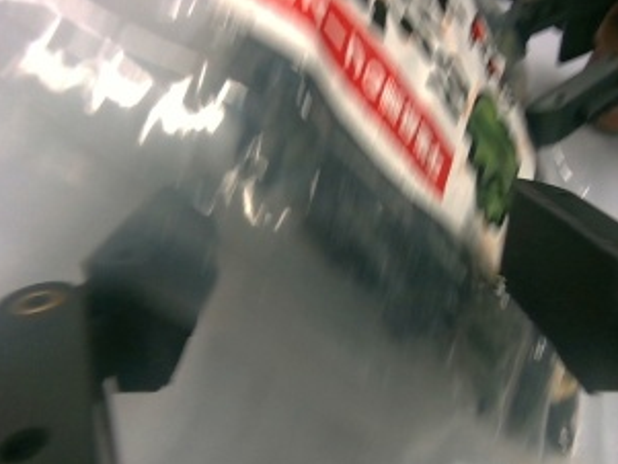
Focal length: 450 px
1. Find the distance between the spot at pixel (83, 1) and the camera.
17.8 centimetres.
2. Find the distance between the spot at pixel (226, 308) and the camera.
12.6 centimetres.
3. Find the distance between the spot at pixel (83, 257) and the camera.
12.1 centimetres.
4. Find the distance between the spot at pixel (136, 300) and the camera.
7.7 centimetres.
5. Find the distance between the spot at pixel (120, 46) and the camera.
17.1 centimetres.
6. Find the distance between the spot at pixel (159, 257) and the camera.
8.3 centimetres.
